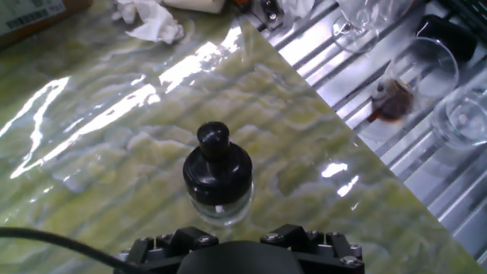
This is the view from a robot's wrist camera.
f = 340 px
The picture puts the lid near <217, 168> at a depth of 12 inches.
